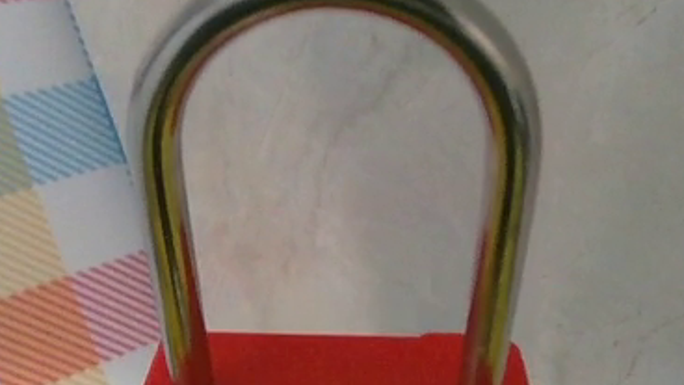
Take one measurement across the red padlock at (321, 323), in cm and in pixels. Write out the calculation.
Physical size: about 3.4 cm
Opposite edges: (162, 323), (510, 323)
Apparent size = 510 - 162 = 348 px
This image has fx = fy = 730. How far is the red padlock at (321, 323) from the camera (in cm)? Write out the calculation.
Distance = focal length * physical size / apparent size = 730 * 3.4 / 348 = 7.1 cm
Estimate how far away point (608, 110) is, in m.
0.229
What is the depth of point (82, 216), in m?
0.688
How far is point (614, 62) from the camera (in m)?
0.222
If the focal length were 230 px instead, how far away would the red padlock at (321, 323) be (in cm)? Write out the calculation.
Distance = focal length * physical size / apparent size = 230 * 3.4 / 348 = 2.2 cm
